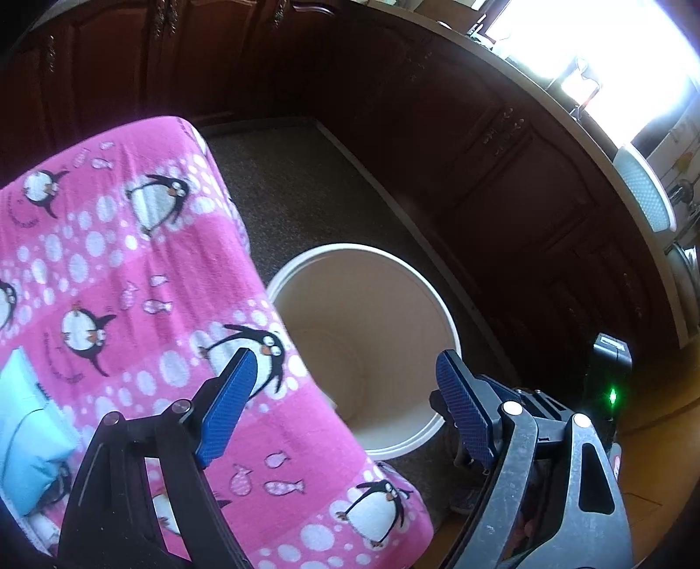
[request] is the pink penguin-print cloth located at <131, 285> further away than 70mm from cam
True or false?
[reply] True
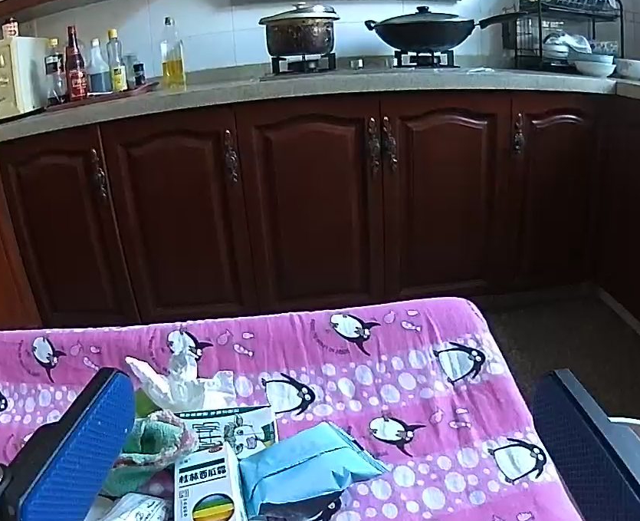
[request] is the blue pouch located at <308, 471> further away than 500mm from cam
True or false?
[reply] False
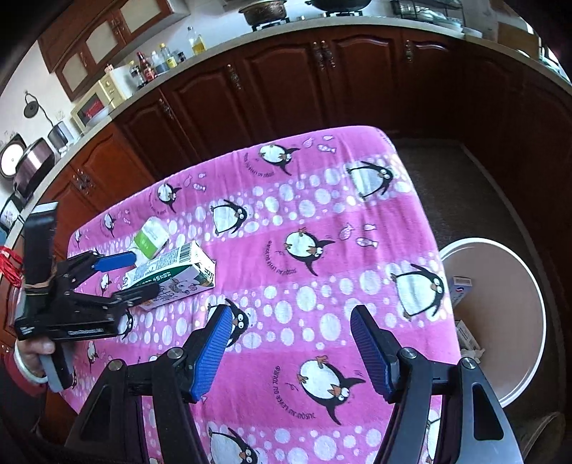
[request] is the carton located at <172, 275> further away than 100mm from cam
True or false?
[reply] True
